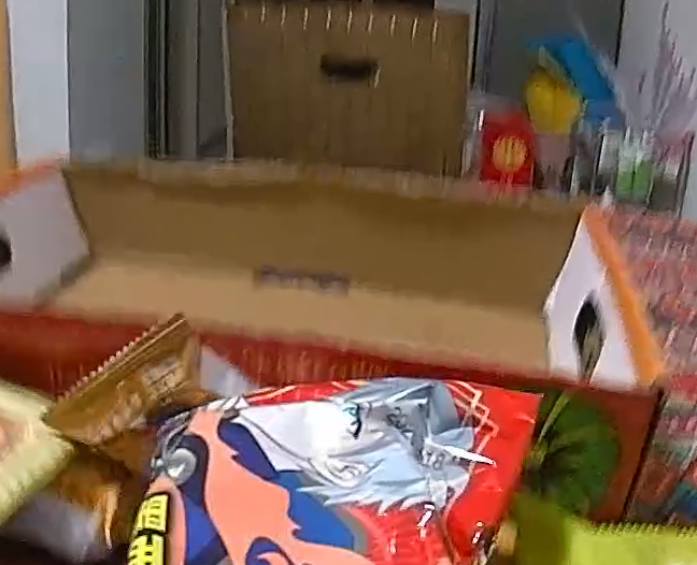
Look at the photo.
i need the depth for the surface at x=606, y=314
32.9 centimeters
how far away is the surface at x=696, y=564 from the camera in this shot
23.0 centimeters
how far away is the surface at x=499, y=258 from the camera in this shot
45.7 centimeters
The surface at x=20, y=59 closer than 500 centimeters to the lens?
yes
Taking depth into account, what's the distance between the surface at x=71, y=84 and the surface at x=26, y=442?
285.9 centimeters
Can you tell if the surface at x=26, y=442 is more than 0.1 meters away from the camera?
yes
